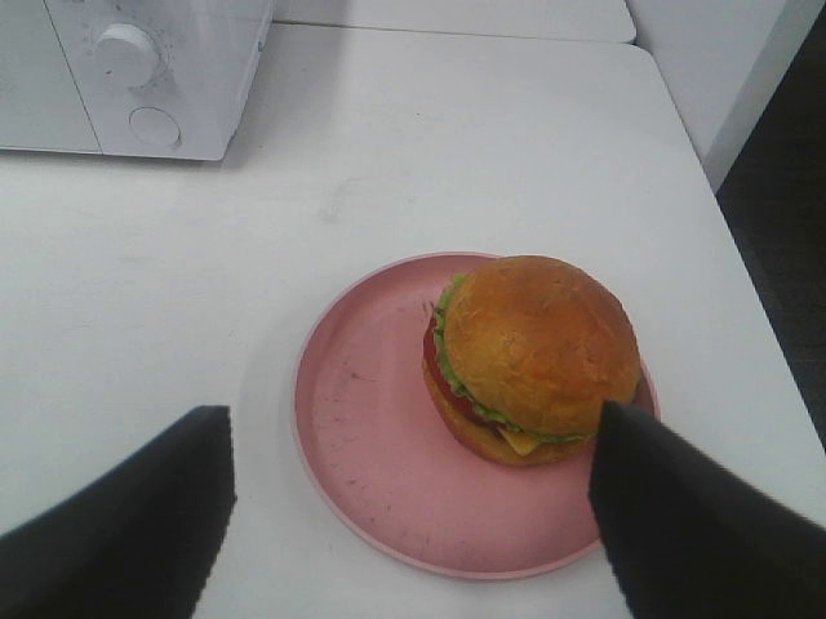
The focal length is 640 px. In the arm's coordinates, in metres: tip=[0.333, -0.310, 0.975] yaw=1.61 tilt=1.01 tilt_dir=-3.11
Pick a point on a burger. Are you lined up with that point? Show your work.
Burger: at (536, 363)
Going straight down, the gripper lands: below the picture
Gap right in the picture ~ 0.064 m
Gap up in the picture ~ 0.108 m
Picture right, in the arm's axes = (cos(yaw), sin(yaw)) = (cos(1.61), sin(1.61)) = (-0.039, 0.999)
Picture up, in the arm's axes = (-sin(yaw), cos(yaw)) = (-0.999, -0.039)
Move = gap right * picture right + gap up * picture up = 0.064 * (-0.039, 0.999) + 0.108 * (-0.999, -0.039) = (-0.110, 0.060) m
New position = tip + move = (0.333, -0.310) + (-0.110, 0.060) = (0.223, -0.250) m
Length of the move = sqrt((-0.110)**2 + 0.060**2) = 0.125 m
Lined up (within 0.02 m)? 0.125 >= 0.02, so no
